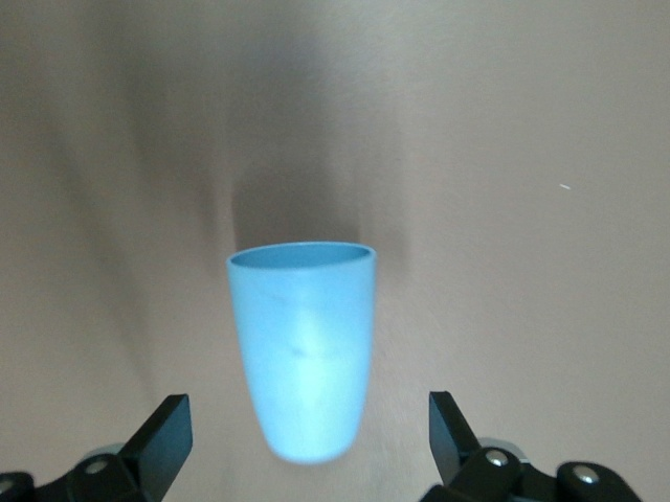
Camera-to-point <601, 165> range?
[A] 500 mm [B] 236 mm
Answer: B
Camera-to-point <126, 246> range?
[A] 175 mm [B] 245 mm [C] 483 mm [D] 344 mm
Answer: B
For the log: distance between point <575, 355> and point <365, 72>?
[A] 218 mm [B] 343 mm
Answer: A
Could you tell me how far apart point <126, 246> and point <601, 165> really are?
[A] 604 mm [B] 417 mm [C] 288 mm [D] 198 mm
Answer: C
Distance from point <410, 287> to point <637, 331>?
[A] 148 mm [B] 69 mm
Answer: A
